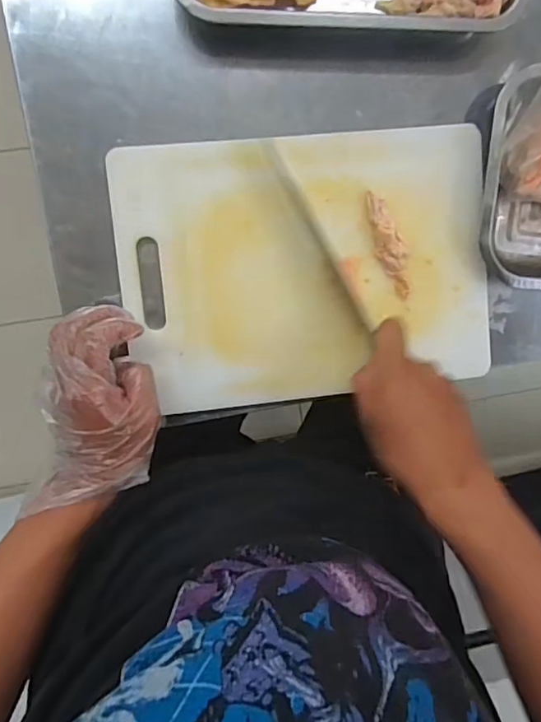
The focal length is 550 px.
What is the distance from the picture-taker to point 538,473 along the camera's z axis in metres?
1.470

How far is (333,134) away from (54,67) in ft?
0.825

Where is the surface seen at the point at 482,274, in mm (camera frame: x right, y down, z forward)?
(206, -85, 524)

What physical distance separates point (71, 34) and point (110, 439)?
349 millimetres

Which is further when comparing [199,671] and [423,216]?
[423,216]

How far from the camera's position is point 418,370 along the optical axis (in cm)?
46.3

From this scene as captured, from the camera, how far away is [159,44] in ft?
1.540

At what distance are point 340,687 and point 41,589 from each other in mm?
243

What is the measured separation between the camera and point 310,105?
0.493 m

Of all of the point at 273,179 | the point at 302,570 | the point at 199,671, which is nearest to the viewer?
the point at 199,671

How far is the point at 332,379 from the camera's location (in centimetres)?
52.9

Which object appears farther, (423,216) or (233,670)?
(423,216)

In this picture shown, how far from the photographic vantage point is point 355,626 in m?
0.337

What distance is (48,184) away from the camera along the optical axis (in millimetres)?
488

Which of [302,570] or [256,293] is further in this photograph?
[256,293]

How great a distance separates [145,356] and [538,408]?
1.386 m

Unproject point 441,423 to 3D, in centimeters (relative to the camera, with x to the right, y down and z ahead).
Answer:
(13.8, 4.8, 44.6)

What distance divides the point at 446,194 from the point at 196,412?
31.8 centimetres

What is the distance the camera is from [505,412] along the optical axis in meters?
1.607

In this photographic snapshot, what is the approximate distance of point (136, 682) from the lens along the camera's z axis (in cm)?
28.4

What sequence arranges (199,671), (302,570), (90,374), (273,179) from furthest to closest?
1. (273,179)
2. (90,374)
3. (302,570)
4. (199,671)

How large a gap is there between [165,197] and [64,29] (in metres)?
0.169

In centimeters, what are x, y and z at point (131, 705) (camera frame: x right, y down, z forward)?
(-6.2, 15.4, 27.4)
